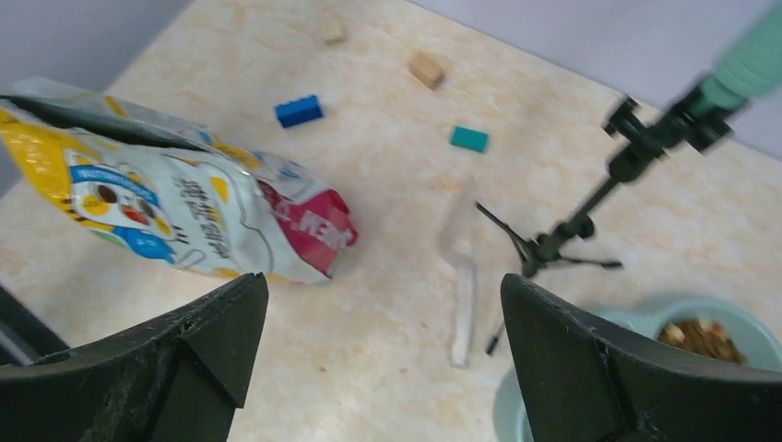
Operator: How far is the teal block at pixel (468,138) laterally from where the fingertips are?
1) right: 11.0 centimeters 2) left: 11.0 centimeters
Robot: 1
Operator: If the end effector travels 53 centimeters straight along where it's pointed, does it stop short of the teal block at pixel (468,138)?
1) No 2) Yes
Robot: 1
Operator: In image terms, is the bowl at pixel (645,319) left of the end effector?
1) No 2) Yes
Robot: 1
Operator: What distance lies between the black tripod at pixel (691,123) and the tips of the gripper?
1) 27.8 centimeters 2) 19.3 centimeters 3) 9.3 centimeters 4) 13.4 centimeters
Robot: 2
